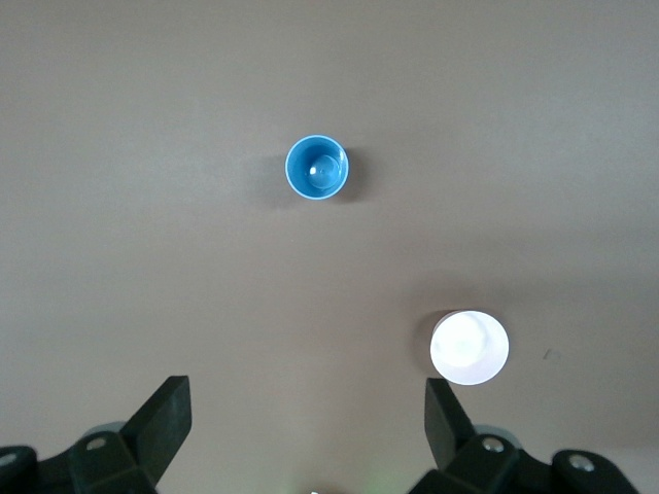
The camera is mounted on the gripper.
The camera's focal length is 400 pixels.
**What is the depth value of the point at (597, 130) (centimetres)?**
I'd estimate 59.4 centimetres.

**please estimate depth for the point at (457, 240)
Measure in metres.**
I'd estimate 0.626 metres.

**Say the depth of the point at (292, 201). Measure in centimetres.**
Looks like 63.1 centimetres.

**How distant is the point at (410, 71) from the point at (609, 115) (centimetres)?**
30.4 centimetres

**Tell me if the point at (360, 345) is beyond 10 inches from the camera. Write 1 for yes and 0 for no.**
1

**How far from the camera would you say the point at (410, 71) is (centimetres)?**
59.6 centimetres from the camera.

